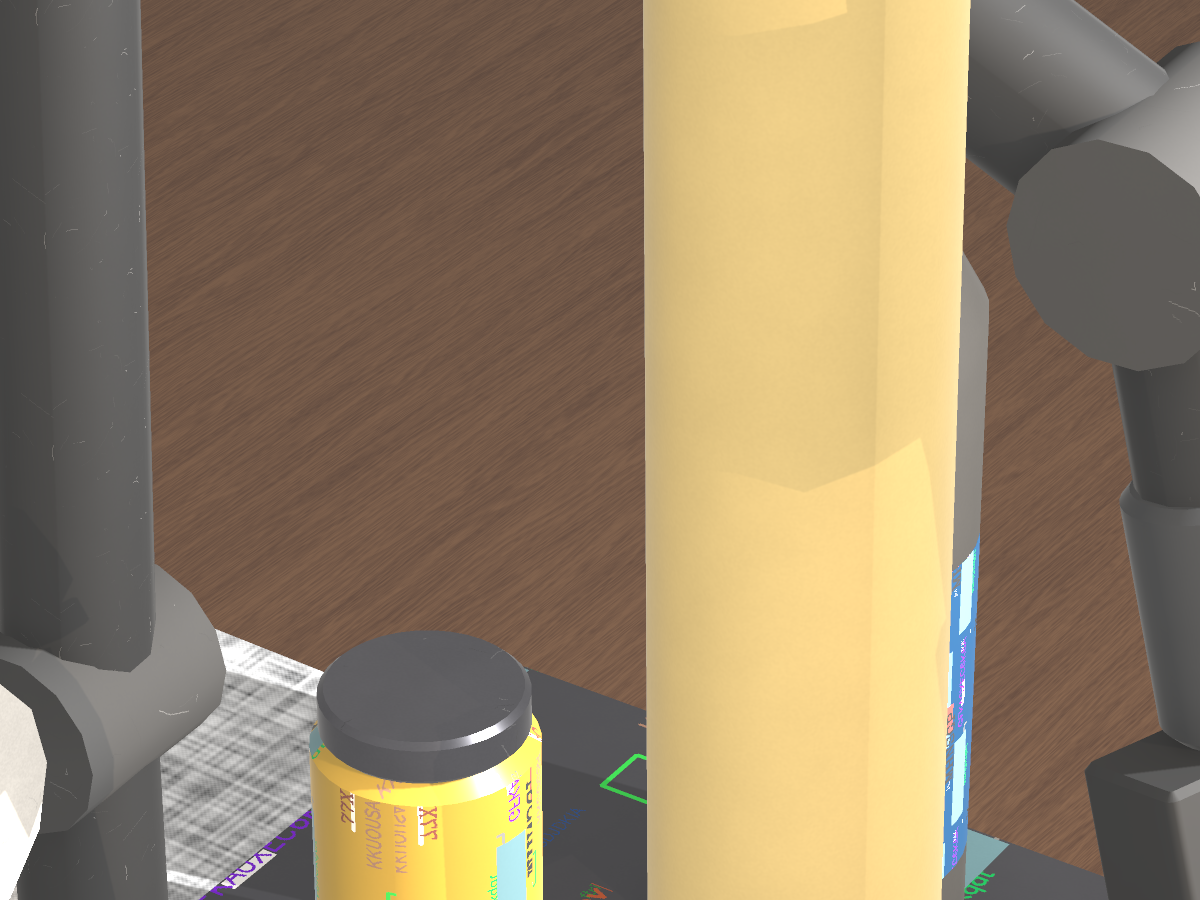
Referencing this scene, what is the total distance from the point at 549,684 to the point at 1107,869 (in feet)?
1.70

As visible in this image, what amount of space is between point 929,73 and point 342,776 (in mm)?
684

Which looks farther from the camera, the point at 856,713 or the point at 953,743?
the point at 953,743

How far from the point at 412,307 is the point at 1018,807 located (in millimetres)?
690

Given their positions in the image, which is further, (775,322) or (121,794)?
(121,794)

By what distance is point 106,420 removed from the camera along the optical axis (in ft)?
4.54

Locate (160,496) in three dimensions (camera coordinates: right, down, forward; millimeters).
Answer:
(-277, 29, 3117)

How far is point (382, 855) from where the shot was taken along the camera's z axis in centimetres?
149.6

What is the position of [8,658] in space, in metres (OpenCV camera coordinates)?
(-0.169, 0.060, 1.417)

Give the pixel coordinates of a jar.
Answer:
(426, 773)

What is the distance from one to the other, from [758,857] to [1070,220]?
0.970 ft

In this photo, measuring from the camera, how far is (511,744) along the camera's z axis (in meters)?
1.49

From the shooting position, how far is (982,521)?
308.8 cm

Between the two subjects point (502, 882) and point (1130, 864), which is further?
point (502, 882)

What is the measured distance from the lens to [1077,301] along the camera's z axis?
1179 millimetres

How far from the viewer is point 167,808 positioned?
166.4 centimetres

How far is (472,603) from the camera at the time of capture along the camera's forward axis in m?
3.01

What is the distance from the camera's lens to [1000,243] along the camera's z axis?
133.87 inches
